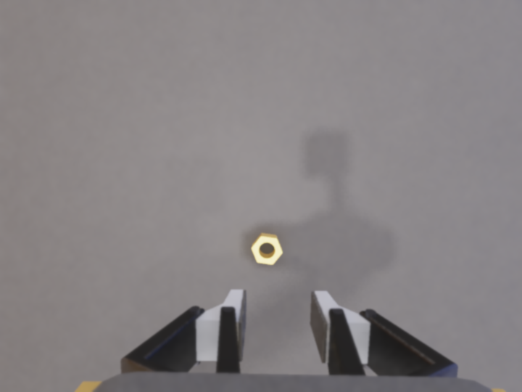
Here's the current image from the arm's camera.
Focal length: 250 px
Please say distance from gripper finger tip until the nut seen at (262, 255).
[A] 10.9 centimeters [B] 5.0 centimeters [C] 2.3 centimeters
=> A
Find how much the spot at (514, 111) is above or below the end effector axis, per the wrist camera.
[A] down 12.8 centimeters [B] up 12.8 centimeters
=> B
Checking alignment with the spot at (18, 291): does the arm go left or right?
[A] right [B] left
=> B
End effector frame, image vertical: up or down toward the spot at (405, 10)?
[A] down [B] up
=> B
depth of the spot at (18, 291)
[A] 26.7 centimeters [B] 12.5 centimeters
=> A
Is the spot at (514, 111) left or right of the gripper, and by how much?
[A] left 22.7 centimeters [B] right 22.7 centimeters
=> B
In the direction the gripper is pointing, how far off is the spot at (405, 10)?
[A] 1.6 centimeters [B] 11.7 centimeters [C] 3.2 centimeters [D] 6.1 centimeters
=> B
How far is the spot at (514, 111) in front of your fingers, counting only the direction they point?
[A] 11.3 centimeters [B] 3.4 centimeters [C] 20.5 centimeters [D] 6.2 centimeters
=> A
